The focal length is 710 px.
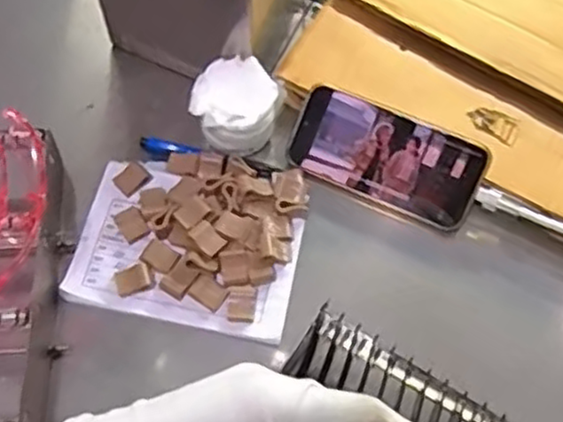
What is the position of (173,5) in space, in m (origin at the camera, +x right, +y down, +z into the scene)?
(-0.097, -0.183, 0.631)

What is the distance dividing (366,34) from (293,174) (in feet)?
0.502

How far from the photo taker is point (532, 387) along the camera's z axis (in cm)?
58.2

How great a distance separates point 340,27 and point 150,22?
6.84 inches

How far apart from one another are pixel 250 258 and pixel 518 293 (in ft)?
0.738

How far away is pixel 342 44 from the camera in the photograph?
0.642 m

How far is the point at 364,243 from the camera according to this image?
608 mm

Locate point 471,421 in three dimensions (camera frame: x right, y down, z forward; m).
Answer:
(0.137, 0.152, 0.520)

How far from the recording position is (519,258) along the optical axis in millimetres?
598

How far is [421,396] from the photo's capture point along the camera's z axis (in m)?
0.525

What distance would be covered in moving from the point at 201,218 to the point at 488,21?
305mm

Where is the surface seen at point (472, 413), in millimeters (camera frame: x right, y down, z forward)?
(137, 146, 520)

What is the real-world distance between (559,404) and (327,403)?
36.7 cm

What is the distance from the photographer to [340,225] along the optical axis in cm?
60.7

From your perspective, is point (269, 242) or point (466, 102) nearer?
point (269, 242)

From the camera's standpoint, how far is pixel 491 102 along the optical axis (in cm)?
62.3

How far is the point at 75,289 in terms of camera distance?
54.6 cm

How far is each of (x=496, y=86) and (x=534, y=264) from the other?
159 millimetres

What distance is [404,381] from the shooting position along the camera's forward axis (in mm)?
532
